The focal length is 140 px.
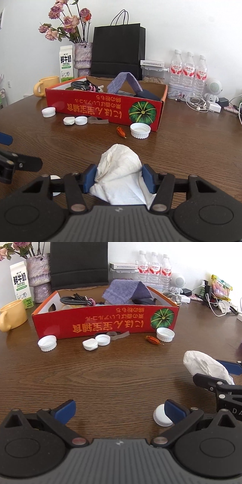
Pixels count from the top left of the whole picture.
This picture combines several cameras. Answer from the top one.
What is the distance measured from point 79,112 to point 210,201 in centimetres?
33.9

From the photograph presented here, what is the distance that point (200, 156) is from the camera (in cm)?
22.8

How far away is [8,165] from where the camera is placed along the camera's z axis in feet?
0.28

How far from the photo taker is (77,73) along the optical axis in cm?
75.3

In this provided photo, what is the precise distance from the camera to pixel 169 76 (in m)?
0.61

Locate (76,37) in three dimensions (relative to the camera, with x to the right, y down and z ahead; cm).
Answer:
(-23.3, -45.4, 61.9)

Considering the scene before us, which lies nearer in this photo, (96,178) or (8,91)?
(96,178)

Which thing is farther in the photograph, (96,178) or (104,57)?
(104,57)

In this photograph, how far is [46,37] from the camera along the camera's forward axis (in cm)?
55.2

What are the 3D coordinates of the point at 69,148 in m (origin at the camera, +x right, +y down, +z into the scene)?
(-0.093, 0.048, 0.232)

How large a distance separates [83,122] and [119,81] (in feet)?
0.44

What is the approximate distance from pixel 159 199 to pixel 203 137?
0.29 metres

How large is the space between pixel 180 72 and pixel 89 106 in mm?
475

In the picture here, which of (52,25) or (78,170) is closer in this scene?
(78,170)

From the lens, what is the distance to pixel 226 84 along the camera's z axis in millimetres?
532

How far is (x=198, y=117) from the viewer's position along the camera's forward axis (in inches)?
15.86

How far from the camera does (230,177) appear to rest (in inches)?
6.79
